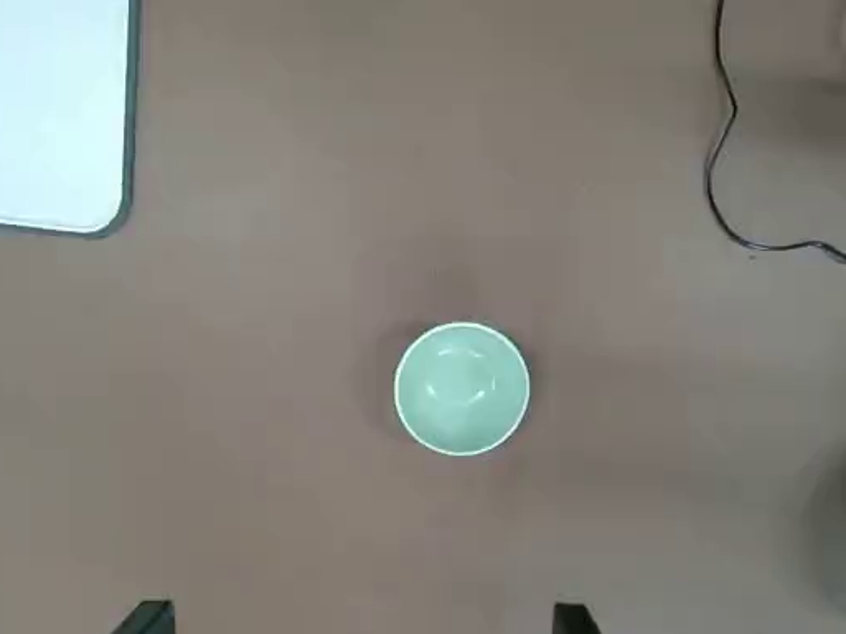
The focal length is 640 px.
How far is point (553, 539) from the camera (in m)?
0.656
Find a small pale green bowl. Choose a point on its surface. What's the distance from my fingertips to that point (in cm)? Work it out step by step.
Where the fingertips would meet: at (368, 613), depth ≈ 15.6 cm
Small pale green bowl: at (462, 380), depth ≈ 61.0 cm
Forward = object depth - fingertip depth = 61.0 - 15.6 = 45.4 cm
Right of the fingertips ≈ 6.6 cm
Down from the fingertips ≈ -7.4 cm
Total distance = √(forward² + right² + down²) = √(45.4² + 6.6² + (-7.4)²) = 46.5 cm
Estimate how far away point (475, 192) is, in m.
0.591
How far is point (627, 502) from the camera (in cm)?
64.8
